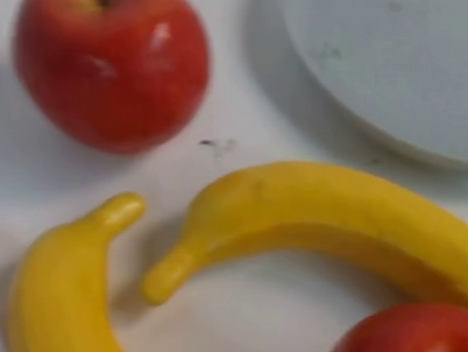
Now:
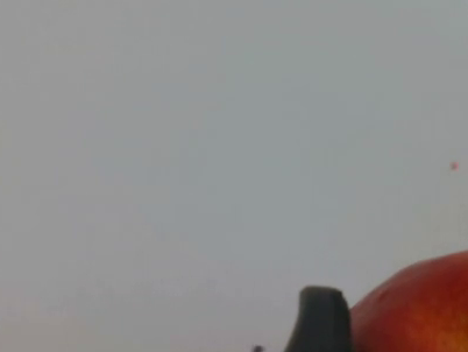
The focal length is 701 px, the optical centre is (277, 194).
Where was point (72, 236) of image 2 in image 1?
out of view
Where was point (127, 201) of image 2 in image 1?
out of view
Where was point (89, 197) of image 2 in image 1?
out of view
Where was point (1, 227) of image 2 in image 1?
out of view
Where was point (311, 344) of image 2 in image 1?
on the gripper
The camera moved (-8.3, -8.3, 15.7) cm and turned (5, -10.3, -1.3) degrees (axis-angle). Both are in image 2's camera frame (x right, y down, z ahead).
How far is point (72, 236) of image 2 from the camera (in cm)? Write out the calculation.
Same point in image 1: out of view, so can't triangulate
Depth ≈ 24.8 cm
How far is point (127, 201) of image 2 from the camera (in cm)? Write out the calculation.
Same point in image 1: out of view, so can't triangulate
Depth ≈ 25.5 cm
